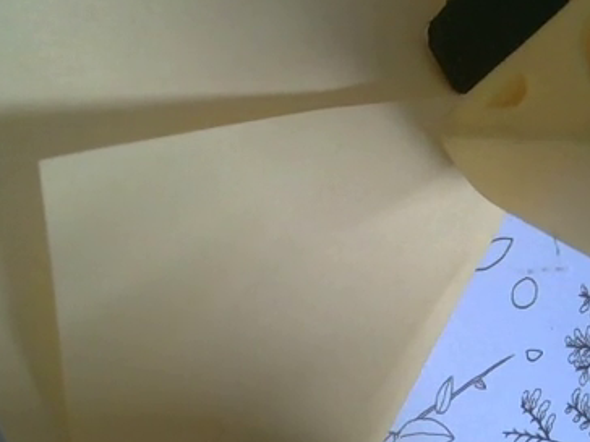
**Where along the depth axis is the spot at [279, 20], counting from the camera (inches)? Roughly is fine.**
4 inches.

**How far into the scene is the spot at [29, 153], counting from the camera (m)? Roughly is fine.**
0.07 metres from the camera.

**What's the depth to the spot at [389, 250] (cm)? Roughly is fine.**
Looks like 10 centimetres.

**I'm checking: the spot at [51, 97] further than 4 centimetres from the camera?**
Yes

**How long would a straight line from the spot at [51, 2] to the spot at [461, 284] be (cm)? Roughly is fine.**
Somewhere around 7 centimetres.

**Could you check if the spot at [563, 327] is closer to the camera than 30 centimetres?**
Yes

